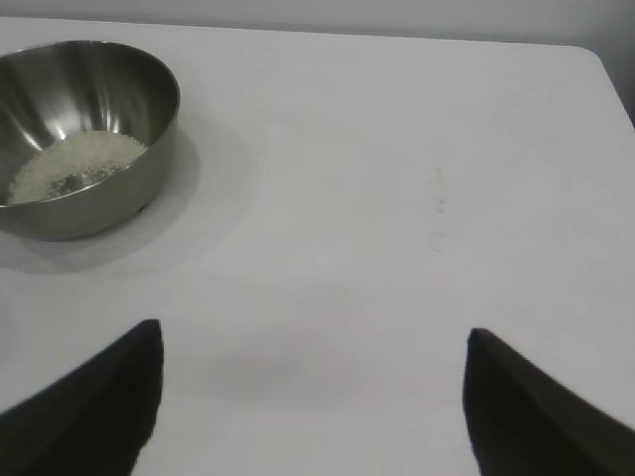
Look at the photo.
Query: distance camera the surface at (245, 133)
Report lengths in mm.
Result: Approx. 524 mm.
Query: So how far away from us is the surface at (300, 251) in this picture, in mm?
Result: Approx. 421 mm.
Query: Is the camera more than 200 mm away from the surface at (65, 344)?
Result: Yes.
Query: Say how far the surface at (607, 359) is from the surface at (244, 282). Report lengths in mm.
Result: Approx. 268 mm.
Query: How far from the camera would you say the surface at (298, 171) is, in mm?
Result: Approx. 486 mm.
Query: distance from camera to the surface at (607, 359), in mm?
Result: Approx. 358 mm.
